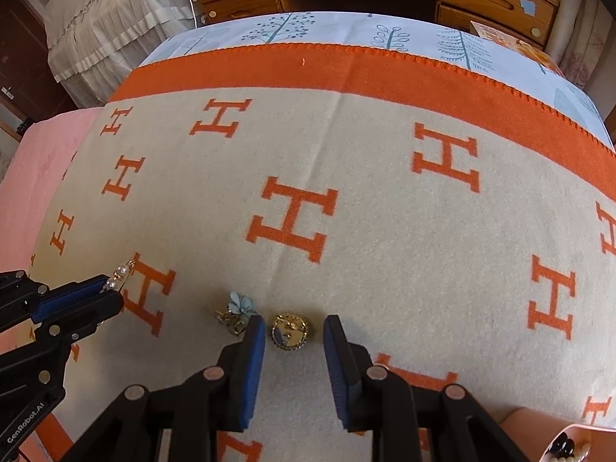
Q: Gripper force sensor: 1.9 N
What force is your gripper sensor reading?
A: My gripper force sensor reads 1.9 N.
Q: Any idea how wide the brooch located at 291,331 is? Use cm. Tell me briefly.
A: Looks like 1.9 centimetres.
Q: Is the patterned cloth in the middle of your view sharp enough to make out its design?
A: Yes, it's reasonably clear.
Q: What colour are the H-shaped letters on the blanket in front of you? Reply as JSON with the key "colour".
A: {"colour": "orange"}
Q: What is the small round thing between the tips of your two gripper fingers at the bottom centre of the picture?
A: It is a small round gold-coloured ornament, which looks like a piece of jewellery.
